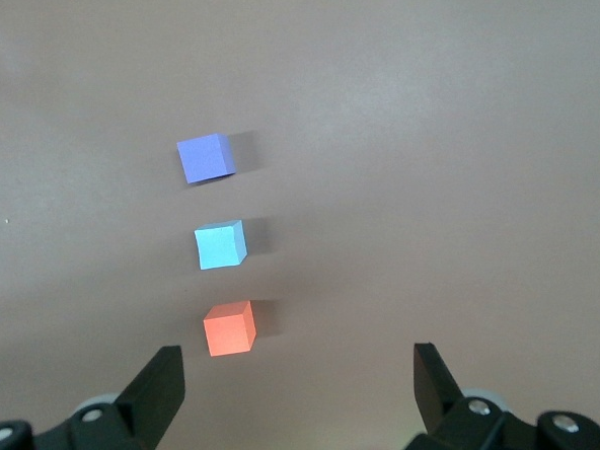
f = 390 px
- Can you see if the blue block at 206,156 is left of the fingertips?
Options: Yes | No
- Yes
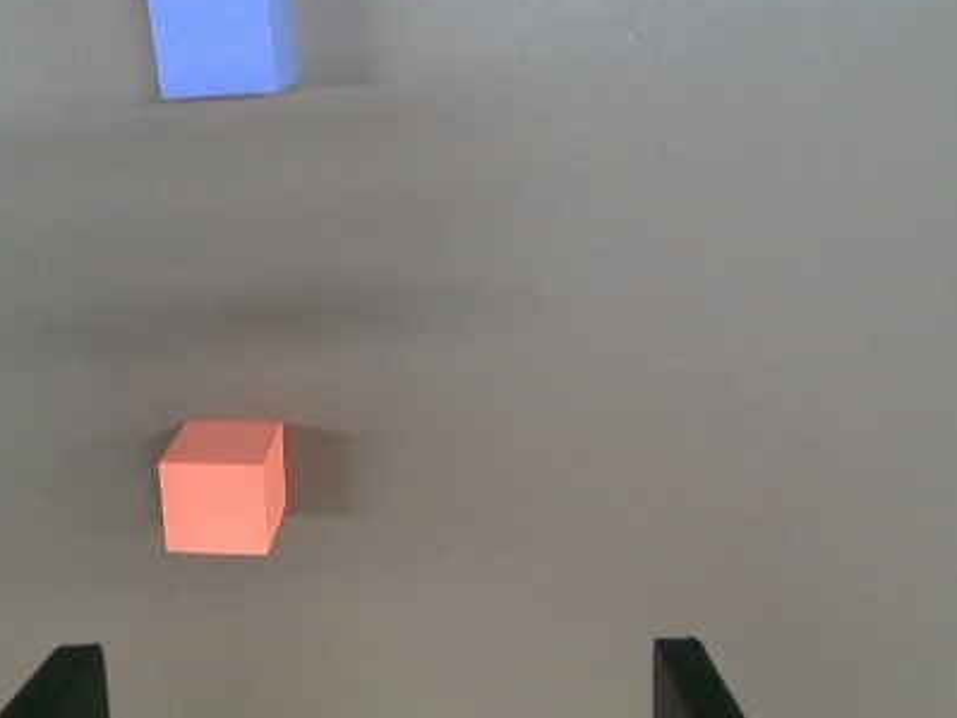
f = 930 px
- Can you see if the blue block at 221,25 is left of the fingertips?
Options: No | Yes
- Yes
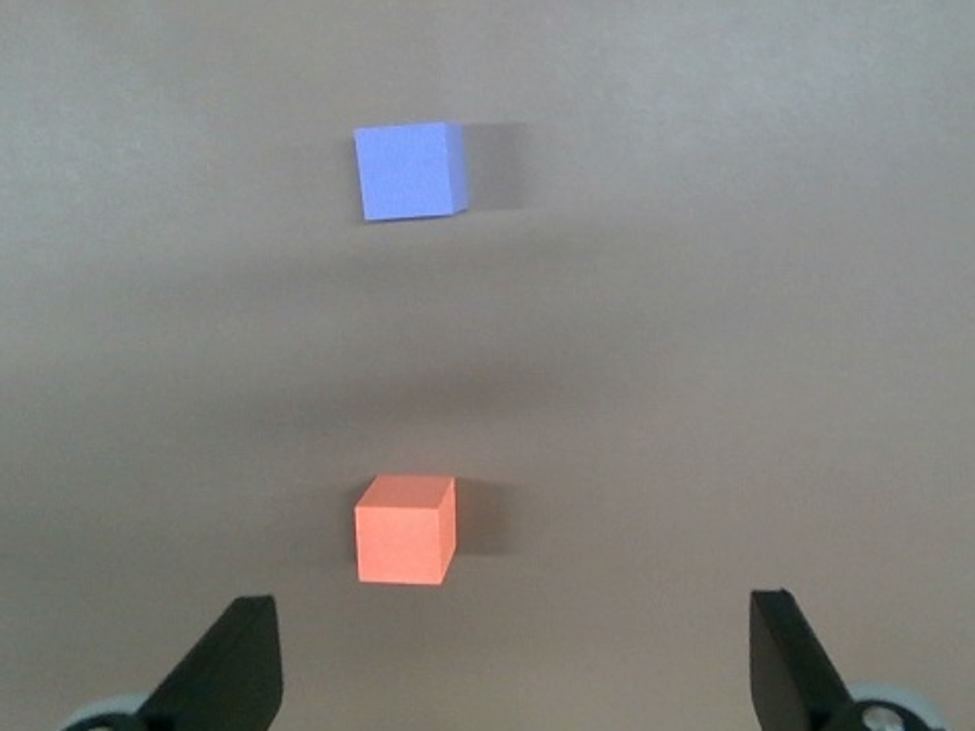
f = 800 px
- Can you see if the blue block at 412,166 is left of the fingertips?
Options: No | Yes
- Yes
